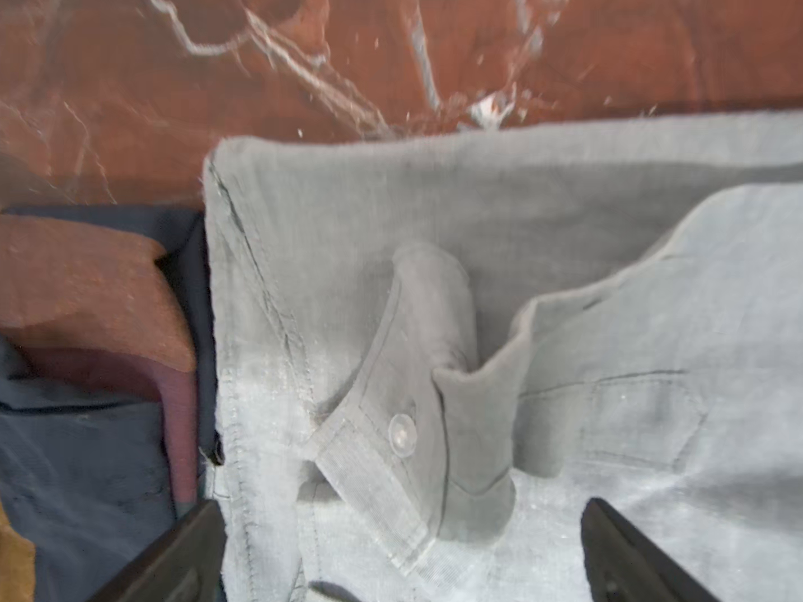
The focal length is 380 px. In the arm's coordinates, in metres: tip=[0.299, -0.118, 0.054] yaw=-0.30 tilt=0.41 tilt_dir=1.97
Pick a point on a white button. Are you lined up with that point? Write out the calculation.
White button: pixel (402, 424)
Spot straight below the gripper: (428, 448)
Gap right in the picture ≈ -0.004 m
Gap up in the picture ≈ 0.017 m
Picture right, in the arm's axes = (cos(yaw), sin(yaw)) = (cos(-0.30), sin(-0.30)) = (0.955, -0.296)
Picture up, in the arm's axes = (-sin(yaw), cos(yaw)) = (0.296, 0.955)
Move = gap right × picture right + gap up × picture up = -0.004 × (0.955, -0.296) + 0.017 × (0.296, 0.955) = (0.001, 0.017) m
New position = tip + move = (0.299, -0.118) + (0.001, 0.017) = (0.300, -0.101) m
Length of the move = √(0.001² + 0.017²) = 0.017 m
Lined up (within 0.02 m)? 0.017 < 0.02, so yes
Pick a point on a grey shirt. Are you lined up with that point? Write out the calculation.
Grey shirt: pixel (708, 377)
Spot straight below the gripper: (428, 448)
Gap right in the picture ≈ 0.079 m
Gap up in the picture ≈ 0.031 m
Picture right, in the arm's axes = (cos(yaw), sin(yaw)) = (cos(-0.30), sin(-0.30)) = (0.955, -0.296)
Picture up, in the arm's axes = (-sin(yaw), cos(yaw)) = (0.296, 0.955)
Move = gap right × picture right + gap up × picture up = 0.079 × (0.955, -0.296) + 0.031 × (0.296, 0.955) = (0.085, 0.006) m
New position = tip + move = (0.299, -0.118) + (0.085, 0.006) = (0.384, -0.112) m
Length of the move = √(0.085² + 0.006²) = 0.085 m
Lined up (within 0.02 m)? 0.085 ≥ 0.02, so no
